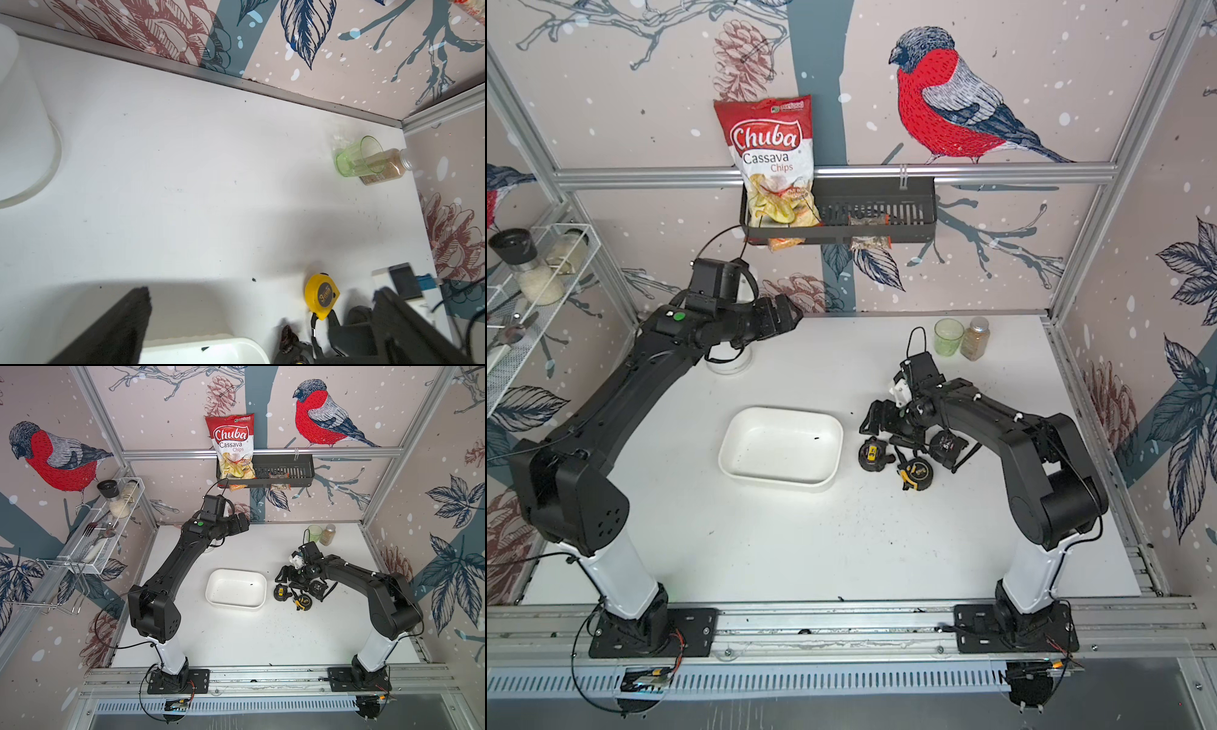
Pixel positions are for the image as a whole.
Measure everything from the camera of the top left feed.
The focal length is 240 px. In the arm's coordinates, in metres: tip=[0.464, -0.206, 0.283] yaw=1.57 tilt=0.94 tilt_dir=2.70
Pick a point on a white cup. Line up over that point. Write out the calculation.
White cup: at (2, 131)
Spot straight below the gripper: (160, 268)
Error right in the picture ≈ -0.138 m
Error up in the picture ≈ 0.093 m
Picture right, in the arm's axes = (cos(yaw), sin(yaw)) = (cos(1.57), sin(1.57)) = (0.001, 1.000)
Picture up, in the arm's axes = (-sin(yaw), cos(yaw)) = (-1.000, 0.001)
Move = error right · picture right + error up · picture up = -0.138 · (0.001, 1.000) + 0.093 · (-1.000, 0.001) = (-0.093, -0.138) m
New position = tip + move = (0.464, -0.206) + (-0.093, -0.138) = (0.371, -0.344) m
Distance to move = √((-0.093)² + (-0.138)²) = 0.166 m
Lined up before moving (within 0.02 m)? 0.166 ≥ 0.02, so no
